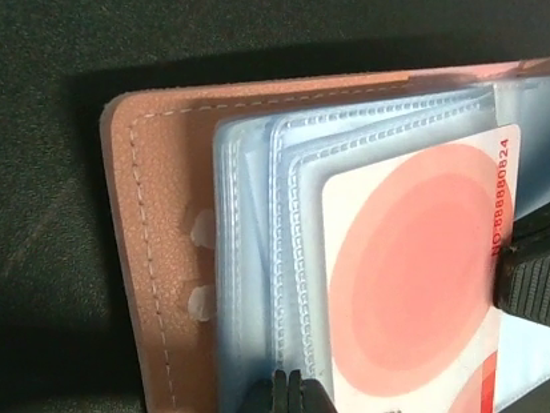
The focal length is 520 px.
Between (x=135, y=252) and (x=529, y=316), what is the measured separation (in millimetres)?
92

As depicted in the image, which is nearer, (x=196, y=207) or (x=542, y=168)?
(x=196, y=207)

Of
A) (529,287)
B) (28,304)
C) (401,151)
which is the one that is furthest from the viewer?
(529,287)

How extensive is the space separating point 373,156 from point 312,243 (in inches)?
0.73

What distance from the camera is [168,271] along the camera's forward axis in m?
0.082

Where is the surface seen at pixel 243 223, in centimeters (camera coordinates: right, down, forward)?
(-0.5, 0.3, 7.9)

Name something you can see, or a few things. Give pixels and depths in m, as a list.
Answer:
- white credit card (402, 288): 0.102 m
- card holder (156, 303): 0.081 m

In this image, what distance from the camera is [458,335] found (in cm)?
11.6

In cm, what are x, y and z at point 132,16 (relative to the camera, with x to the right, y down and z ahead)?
(-2.2, -2.9, 8.3)

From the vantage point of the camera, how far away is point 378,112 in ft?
0.295

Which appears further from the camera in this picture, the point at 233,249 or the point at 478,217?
the point at 478,217

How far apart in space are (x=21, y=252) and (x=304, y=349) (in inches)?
1.87

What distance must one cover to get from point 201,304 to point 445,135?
0.056 meters

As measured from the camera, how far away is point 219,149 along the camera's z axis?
7.6cm

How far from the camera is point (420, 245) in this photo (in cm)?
10.3

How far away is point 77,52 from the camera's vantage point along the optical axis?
77mm

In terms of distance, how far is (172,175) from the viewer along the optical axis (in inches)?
3.15

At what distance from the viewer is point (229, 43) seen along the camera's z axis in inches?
3.70
